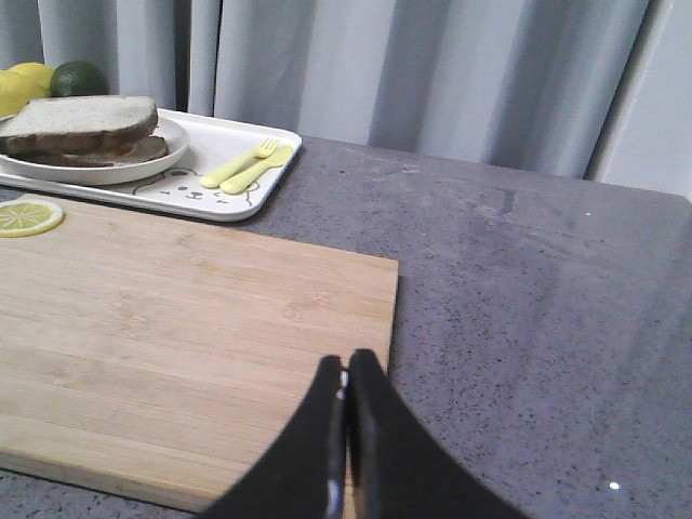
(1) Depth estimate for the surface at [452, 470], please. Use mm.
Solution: 70
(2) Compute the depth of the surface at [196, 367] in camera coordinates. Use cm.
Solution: 30.6
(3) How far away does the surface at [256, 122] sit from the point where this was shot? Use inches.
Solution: 30.9
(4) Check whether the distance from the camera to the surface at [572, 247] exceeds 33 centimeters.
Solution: yes
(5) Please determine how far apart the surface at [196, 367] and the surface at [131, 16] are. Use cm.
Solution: 59.4
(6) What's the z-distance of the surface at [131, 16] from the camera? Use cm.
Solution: 71.9
